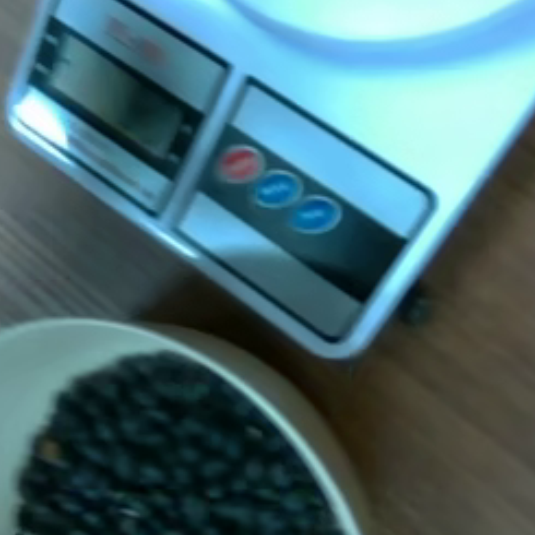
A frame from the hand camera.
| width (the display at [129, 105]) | 1.8 cm. |
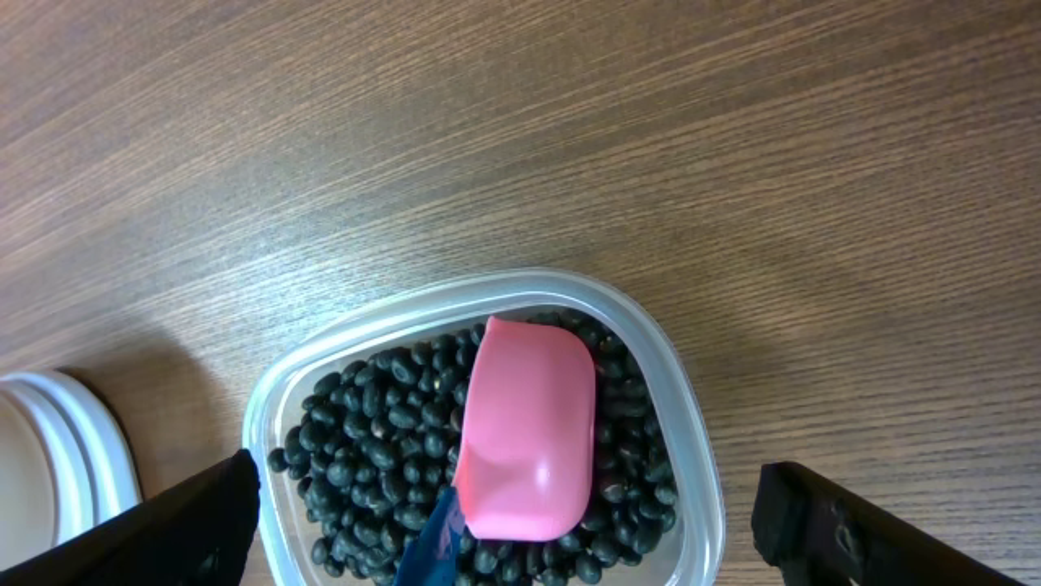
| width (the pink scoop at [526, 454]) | 4.1 cm. |
